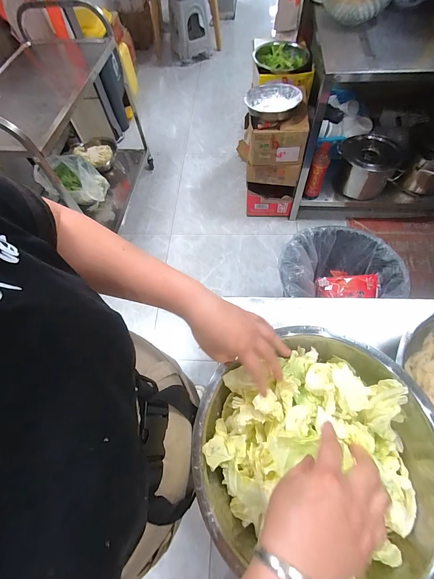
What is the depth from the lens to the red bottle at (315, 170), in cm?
147.9
